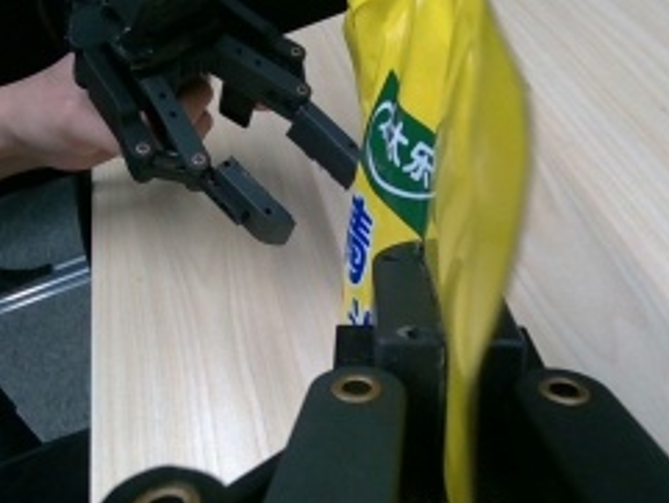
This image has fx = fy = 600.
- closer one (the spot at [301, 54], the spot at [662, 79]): The spot at [301, 54]
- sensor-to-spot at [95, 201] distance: 41.2 centimeters
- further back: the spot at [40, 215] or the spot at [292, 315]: The spot at [40, 215]
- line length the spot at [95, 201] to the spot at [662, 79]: 36.6 centimeters
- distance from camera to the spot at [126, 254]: 37.3 centimeters
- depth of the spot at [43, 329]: 128.6 centimeters
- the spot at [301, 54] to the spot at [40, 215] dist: 143.1 centimeters
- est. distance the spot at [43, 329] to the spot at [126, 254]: 104.6 centimeters
